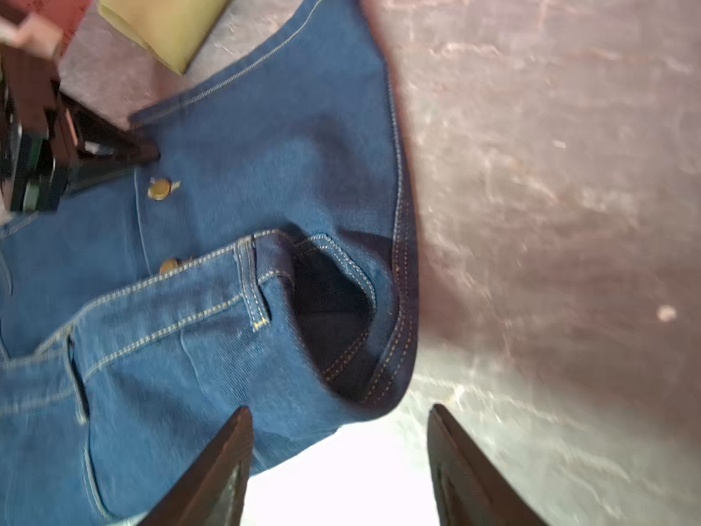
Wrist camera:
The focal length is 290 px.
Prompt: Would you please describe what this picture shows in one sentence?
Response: A blue denim garment with pale stitching and metal buttons lies partly folded on a mottled grey-brown surface, with a dark mechanical object and some yellowish material near the top left and two dark gripper fingers at the bottom.

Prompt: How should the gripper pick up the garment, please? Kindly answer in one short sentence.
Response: Pinch a raised fold of the fabric gently and lift it slowly so it doesn't snag.

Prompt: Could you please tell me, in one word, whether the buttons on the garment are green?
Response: Gold.

Prompt: Is the denim skirt at pixel [202, 282] nearer the camera than pixel [54, 294] is? Yes or no?
Response: Yes

Prompt: how far away is pixel [538, 23] from the camera in this shot
Use inches.
Response: ~7.9 inches

Prompt: If I'm looking through this camera, how far away is pixel [586, 157]? Use inches.
Response: ~7.0 inches

Prompt: Estimate the distance between the camera and pixel [433, 50]. Use inches.
Response: ~8.6 inches

